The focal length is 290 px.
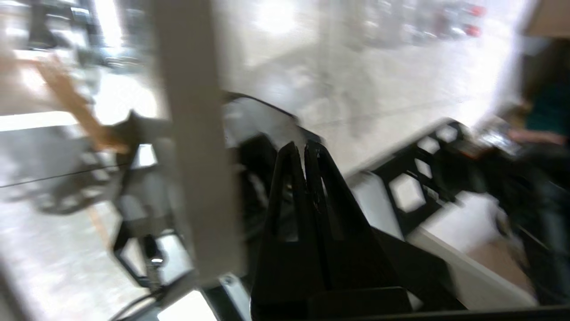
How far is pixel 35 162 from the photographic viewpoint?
767 millimetres

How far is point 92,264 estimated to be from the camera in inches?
34.85

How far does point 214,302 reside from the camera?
0.37m

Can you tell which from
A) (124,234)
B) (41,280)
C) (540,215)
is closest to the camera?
(540,215)

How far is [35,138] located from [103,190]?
0.675ft

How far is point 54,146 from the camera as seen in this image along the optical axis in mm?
768

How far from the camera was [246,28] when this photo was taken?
86.9cm

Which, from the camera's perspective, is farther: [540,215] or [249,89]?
[249,89]

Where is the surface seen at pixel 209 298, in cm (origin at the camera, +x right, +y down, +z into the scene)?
(-9.2, 17.0, 36.9)

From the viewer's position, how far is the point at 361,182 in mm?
453

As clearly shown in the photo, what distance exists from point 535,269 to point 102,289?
108.0 centimetres

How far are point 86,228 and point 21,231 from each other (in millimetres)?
144

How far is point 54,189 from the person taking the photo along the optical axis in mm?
790

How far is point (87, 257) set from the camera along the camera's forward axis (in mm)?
875

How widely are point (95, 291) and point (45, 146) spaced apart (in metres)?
0.47

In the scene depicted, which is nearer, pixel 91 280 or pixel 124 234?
pixel 124 234

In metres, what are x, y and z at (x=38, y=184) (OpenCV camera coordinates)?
(-0.645, 0.053, 0.772)

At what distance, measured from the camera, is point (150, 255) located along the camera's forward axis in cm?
43.6

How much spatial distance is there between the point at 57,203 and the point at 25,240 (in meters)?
0.13

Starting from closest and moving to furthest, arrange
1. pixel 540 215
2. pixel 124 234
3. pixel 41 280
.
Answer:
pixel 540 215 → pixel 124 234 → pixel 41 280

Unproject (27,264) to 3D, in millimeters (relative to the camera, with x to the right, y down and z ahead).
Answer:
(-707, 277, 813)

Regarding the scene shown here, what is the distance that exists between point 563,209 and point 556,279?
0.09m
